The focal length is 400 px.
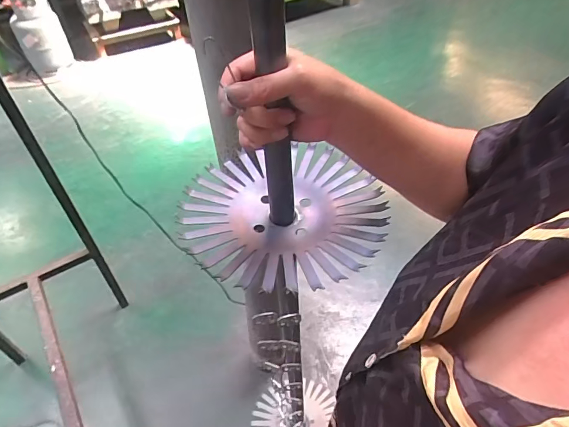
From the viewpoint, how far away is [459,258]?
0.980 feet

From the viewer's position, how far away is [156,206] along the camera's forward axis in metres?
1.825

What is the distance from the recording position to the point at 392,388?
290 millimetres

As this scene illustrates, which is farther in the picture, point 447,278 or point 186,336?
point 186,336

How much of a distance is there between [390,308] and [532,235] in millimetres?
144

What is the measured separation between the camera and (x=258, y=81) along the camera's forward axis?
28.6 centimetres

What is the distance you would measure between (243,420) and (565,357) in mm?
1197

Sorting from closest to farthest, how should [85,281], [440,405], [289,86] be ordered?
1. [440,405]
2. [289,86]
3. [85,281]

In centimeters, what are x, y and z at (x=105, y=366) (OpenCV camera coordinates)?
(-66.0, 56.3, 146.2)

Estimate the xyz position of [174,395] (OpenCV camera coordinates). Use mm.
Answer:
(-359, 593, 1296)

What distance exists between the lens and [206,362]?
1379 mm

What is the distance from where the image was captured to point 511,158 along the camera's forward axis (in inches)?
11.77

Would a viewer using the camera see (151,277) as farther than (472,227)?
Yes

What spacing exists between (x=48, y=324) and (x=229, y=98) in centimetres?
113.4

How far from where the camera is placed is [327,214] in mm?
412

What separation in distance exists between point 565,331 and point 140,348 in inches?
55.42

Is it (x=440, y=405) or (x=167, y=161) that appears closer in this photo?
(x=440, y=405)

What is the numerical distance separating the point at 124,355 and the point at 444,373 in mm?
1361

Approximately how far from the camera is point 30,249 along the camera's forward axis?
190.4 centimetres

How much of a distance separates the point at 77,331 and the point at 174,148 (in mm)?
1090

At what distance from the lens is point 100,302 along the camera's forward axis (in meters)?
1.592

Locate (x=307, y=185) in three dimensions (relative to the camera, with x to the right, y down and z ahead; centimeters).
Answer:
(2.5, -3.1, 44.3)

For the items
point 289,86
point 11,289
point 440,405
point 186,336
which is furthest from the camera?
point 186,336
